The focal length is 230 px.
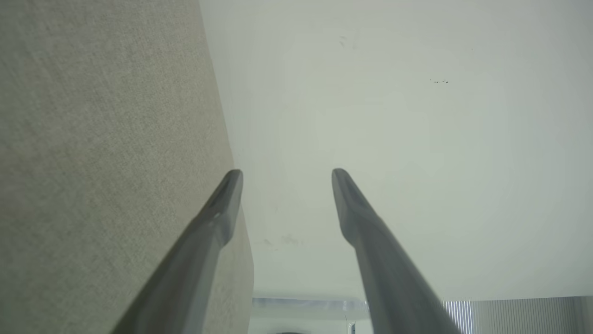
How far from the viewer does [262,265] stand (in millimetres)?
1045

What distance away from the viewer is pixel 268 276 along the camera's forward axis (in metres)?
1.10

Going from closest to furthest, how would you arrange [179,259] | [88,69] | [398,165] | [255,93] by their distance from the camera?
[179,259]
[88,69]
[255,93]
[398,165]

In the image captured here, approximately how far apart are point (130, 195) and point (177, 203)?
0.214 ft

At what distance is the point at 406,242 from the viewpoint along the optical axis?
36.80 inches

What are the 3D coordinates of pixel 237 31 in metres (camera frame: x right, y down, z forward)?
(-0.128, -0.289, 0.511)

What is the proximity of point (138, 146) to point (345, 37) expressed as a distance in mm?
496

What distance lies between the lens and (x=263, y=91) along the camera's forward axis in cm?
58.9

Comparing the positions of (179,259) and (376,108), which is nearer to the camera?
(179,259)

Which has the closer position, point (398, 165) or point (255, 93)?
point (255, 93)

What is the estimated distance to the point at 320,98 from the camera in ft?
1.97

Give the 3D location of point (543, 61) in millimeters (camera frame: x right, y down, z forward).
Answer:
(627, -247, 529)

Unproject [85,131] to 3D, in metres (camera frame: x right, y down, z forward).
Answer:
(-0.132, -0.018, 0.139)

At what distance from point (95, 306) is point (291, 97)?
0.54 meters

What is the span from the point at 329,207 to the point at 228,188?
771mm

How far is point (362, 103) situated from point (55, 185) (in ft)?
1.98

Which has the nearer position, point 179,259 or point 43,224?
point 179,259

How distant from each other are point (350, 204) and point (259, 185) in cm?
70.2

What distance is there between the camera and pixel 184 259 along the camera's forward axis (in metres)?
0.06

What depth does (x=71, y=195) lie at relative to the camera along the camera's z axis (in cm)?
13.0

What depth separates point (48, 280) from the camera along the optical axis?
118mm

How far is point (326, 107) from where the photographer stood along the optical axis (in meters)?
0.61

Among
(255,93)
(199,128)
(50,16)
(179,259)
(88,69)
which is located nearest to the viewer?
(179,259)
